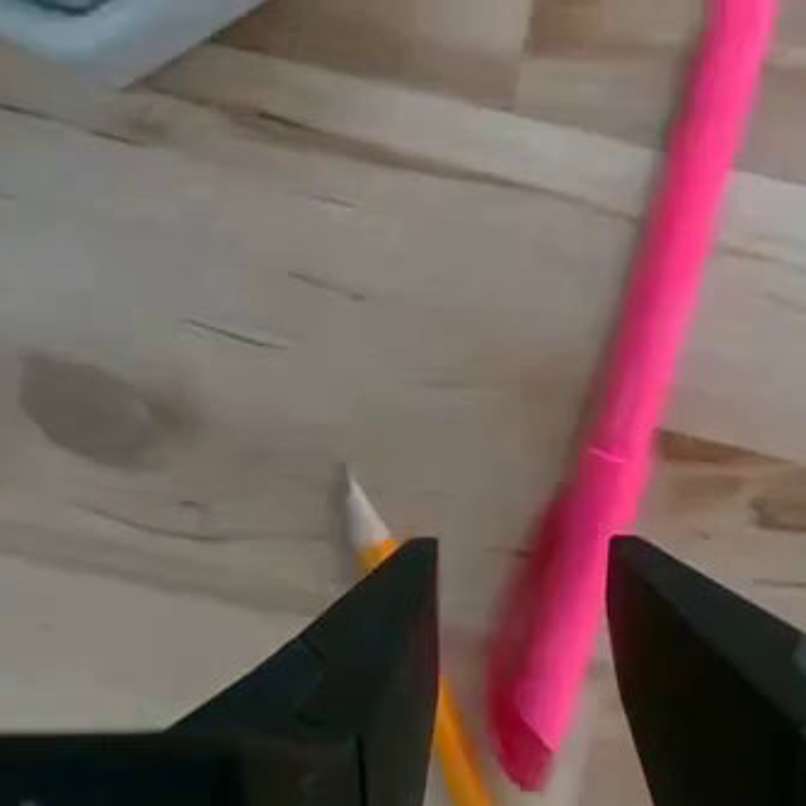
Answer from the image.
1. If you traced a finger across the picture starting from its right side, would it hit the orange wooden pencil at (463, 778) after the bright pink plastic pen at (652, 361)?
yes
2. To close the gap between the orange wooden pencil at (463, 778) and the bright pink plastic pen at (652, 361) by moving only the orange wooden pencil at (463, 778), which way should the arm slide it in the image, left or right?
right
